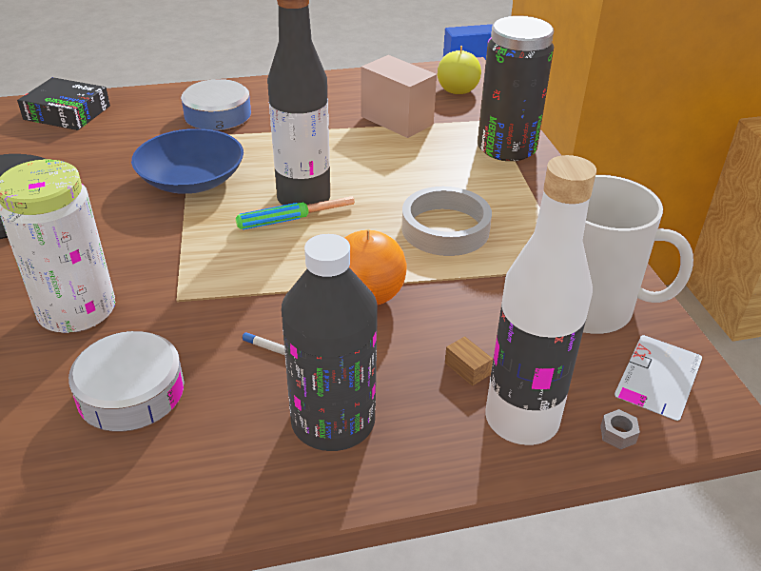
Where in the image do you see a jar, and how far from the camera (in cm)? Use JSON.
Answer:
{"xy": [56, 245], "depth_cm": 63.3}

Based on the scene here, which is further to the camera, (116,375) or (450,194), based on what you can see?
(450,194)

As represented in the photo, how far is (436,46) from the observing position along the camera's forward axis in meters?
3.322

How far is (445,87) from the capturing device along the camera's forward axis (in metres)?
1.058

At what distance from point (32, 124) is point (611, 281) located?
29.24 inches

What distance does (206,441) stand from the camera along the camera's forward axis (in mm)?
607

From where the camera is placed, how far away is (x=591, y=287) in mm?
534

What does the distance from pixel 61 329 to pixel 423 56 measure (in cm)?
277.2

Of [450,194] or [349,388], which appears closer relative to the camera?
[349,388]

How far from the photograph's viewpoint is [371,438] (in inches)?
24.08

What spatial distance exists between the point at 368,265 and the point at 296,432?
0.529 ft

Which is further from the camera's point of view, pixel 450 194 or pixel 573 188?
pixel 450 194

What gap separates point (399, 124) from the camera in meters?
0.974

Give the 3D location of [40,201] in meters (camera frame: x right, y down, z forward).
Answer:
(-0.264, -0.065, 0.608)

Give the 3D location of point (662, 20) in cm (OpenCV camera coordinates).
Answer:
(57.5, -54.0, 159.5)

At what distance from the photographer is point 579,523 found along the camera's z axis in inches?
60.39

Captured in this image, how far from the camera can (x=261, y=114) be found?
102.2cm

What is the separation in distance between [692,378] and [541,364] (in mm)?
191
